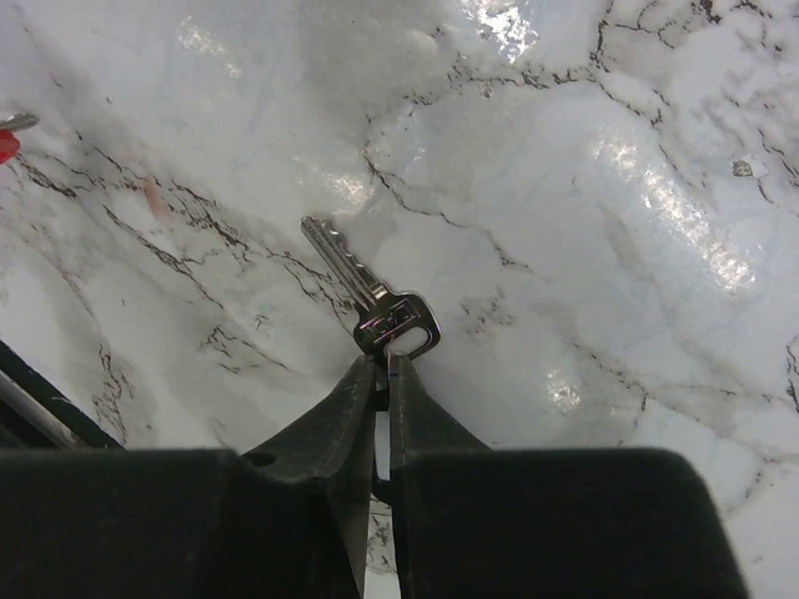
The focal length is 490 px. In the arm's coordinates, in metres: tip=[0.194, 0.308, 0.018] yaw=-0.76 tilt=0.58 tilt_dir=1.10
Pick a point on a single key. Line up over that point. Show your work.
Single key: at (372, 297)
Spot straight below the gripper: (386, 359)
Offset right in the picture ≈ -0.004 m
Offset up in the picture ≈ 0.021 m
Picture right, in the arm's axes = (cos(yaw), sin(yaw)) = (cos(-0.76), sin(-0.76)) = (0.725, -0.689)
Picture up, in the arm's axes = (-sin(yaw), cos(yaw)) = (0.689, 0.725)
Move = offset right × picture right + offset up × picture up = -0.004 × (0.725, -0.689) + 0.021 × (0.689, 0.725) = (0.012, 0.018) m
Target = tip + move = (0.194, 0.308) + (0.012, 0.018) = (0.206, 0.326) m
Distance to move = √(0.012² + 0.018²) = 0.022 m
Lined up to begin with (within 0.02 m)? 0.022 ≥ 0.02, so no
